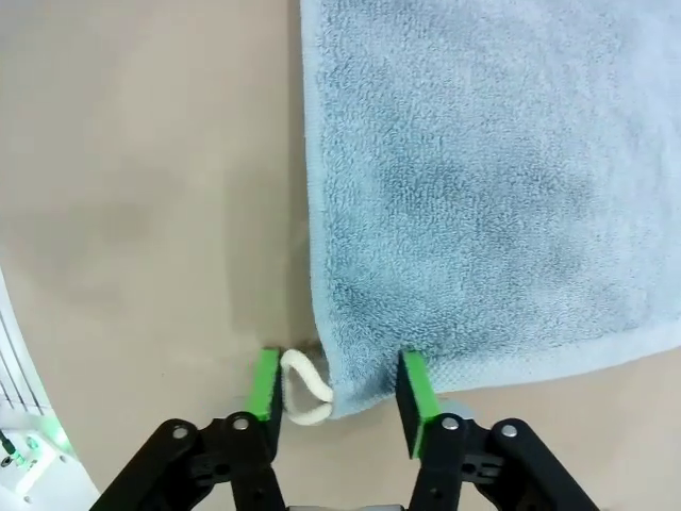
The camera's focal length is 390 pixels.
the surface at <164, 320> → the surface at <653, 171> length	21.7 centimetres
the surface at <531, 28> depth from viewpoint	10.8 centimetres
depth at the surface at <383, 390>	14.9 centimetres
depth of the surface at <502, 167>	12.5 centimetres
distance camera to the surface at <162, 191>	12.4 centimetres
